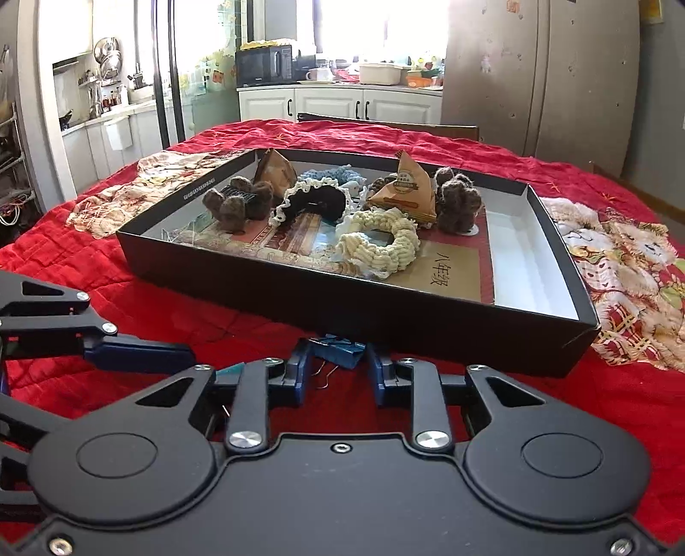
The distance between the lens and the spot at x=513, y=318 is 13.2 cm.
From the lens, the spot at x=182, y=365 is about 14.7 cm away.
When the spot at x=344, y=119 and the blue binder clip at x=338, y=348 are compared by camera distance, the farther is the spot at x=344, y=119.
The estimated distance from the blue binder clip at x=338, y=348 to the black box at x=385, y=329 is 2.6 cm.
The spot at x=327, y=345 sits 16.3 cm from the camera.
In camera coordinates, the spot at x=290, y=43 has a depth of 160.9 cm.
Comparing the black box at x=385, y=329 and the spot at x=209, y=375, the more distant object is the black box at x=385, y=329.
